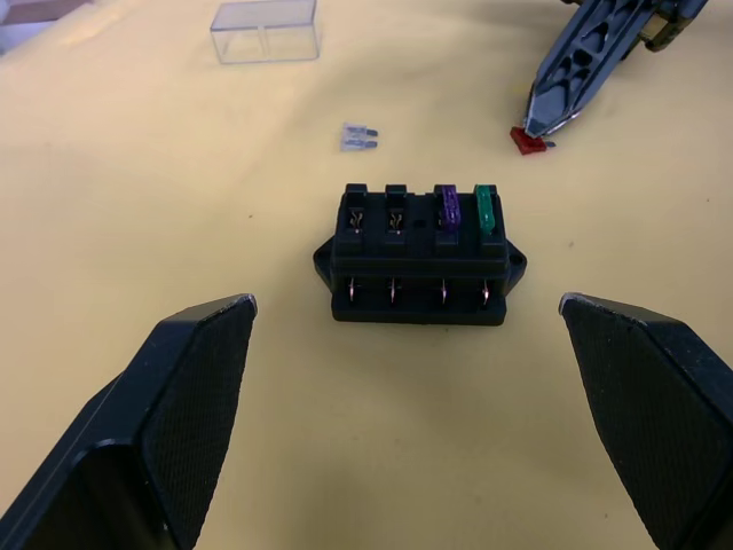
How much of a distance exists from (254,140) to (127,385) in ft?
0.657

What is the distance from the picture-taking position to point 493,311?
16.0 cm

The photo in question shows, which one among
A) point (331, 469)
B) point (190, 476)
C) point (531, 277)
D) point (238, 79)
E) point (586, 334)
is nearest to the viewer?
point (190, 476)

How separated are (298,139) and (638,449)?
211mm

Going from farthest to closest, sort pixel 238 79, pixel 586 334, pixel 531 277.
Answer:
pixel 238 79 → pixel 531 277 → pixel 586 334

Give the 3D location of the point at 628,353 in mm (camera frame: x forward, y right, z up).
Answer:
(78, 44, -14)

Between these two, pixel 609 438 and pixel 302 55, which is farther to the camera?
pixel 302 55

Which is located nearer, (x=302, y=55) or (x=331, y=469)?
(x=331, y=469)

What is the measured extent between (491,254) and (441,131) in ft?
0.367

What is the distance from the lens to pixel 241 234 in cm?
20.1

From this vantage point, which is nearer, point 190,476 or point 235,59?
point 190,476

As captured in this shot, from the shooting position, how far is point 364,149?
233mm

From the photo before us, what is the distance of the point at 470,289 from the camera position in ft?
0.533

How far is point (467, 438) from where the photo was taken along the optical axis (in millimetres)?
140

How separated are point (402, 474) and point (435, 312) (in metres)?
0.055

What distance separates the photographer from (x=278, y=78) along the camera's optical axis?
27.7cm

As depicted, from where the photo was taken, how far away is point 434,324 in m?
0.170

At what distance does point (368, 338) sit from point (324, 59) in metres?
0.201

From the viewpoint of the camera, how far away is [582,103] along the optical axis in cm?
21.4

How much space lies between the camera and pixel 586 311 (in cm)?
9.4

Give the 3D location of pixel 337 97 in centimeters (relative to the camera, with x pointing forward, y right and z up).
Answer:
(26.3, -2.0, 10.0)

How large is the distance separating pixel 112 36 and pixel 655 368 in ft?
1.301

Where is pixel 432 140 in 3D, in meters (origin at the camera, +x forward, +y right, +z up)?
(0.237, 0.032, 0.068)
